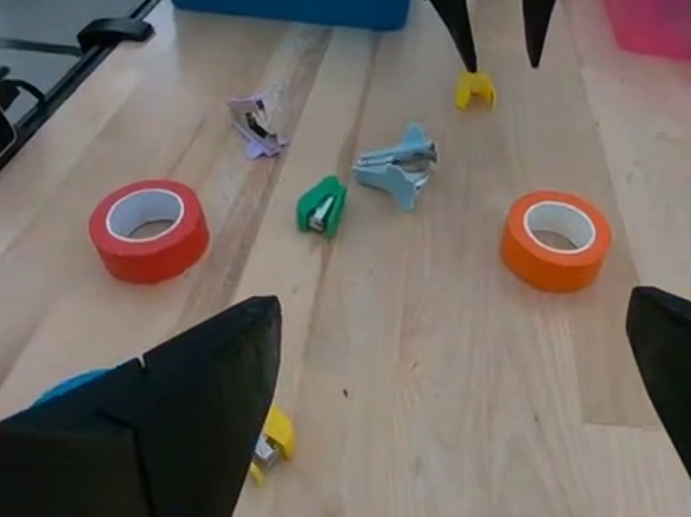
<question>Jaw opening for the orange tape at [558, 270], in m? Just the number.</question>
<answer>0.058</answer>
